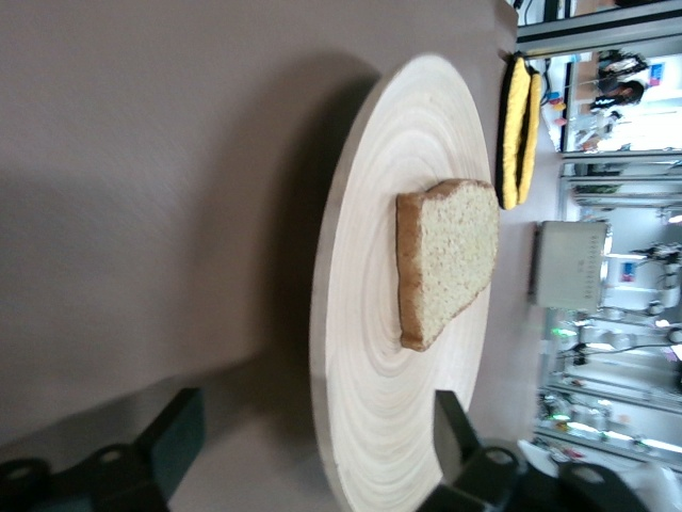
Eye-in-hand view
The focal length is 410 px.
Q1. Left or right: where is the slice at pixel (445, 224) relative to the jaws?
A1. right

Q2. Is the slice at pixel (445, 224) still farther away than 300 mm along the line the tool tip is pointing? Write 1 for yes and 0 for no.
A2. 0

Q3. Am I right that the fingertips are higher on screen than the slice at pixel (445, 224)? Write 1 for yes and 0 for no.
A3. 0

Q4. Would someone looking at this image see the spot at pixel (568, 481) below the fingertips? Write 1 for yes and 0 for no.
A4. 1

